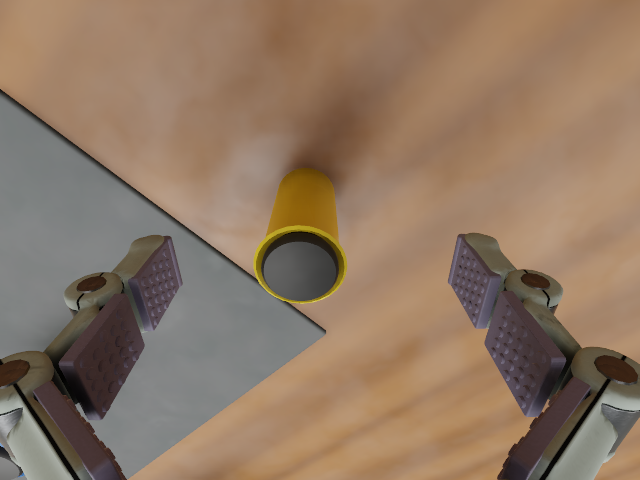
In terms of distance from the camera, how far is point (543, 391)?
88mm

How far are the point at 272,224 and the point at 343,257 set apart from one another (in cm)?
2.9

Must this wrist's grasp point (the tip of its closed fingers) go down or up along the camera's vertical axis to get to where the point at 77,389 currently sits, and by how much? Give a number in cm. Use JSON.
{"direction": "down", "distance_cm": 2.9}

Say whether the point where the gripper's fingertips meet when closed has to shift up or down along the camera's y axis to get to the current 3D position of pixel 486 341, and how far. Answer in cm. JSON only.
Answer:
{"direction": "down", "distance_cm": 2.5}

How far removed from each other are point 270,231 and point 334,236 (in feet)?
0.073

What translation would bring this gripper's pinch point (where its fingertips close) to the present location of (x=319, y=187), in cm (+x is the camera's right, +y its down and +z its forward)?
(0.2, -2.9, 1.2)

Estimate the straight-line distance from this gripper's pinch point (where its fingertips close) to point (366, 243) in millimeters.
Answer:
56

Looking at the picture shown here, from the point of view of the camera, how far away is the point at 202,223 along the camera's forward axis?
0.601ft

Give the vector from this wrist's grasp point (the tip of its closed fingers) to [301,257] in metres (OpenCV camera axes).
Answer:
(-0.004, -0.001, -0.025)

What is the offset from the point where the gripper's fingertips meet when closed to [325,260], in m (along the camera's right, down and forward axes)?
(0.004, 0.000, -0.024)

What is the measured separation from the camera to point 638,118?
0.158 m

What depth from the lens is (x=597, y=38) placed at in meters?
0.142

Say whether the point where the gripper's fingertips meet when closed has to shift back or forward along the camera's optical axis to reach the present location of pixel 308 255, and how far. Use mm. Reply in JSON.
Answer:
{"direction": "back", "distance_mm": 25}

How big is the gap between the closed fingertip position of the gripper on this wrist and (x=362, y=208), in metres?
0.051

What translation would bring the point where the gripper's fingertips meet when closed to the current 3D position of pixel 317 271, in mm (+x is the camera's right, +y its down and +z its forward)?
(1, 3, -22)

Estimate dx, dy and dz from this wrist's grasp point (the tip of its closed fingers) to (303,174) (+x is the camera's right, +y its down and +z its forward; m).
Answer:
(-0.005, -0.036, 0.021)

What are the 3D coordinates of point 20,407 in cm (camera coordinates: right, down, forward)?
(-6.3, 3.5, 7.5)

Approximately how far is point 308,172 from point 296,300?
0.212 ft

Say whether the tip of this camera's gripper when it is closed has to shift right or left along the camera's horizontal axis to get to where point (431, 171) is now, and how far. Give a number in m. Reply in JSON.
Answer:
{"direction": "right", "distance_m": 0.055}

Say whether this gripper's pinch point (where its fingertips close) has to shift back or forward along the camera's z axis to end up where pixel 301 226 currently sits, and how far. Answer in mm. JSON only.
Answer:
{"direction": "back", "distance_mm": 26}
